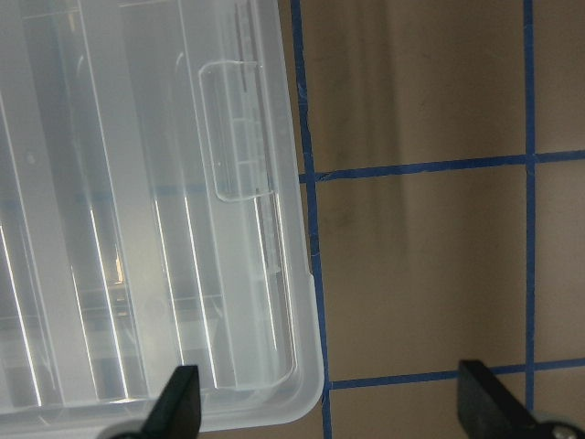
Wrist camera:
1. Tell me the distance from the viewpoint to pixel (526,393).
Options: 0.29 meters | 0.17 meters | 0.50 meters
0.50 meters
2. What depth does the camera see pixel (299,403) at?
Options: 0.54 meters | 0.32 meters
0.32 meters
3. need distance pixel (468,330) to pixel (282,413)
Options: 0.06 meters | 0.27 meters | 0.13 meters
0.27 meters
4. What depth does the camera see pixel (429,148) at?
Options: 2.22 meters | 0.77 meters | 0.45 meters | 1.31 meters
0.45 meters
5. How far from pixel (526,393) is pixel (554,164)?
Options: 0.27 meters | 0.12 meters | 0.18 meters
0.27 meters
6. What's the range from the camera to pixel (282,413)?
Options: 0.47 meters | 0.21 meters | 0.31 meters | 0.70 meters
0.31 meters
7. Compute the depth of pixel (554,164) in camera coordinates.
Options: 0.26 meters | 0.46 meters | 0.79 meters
0.46 meters
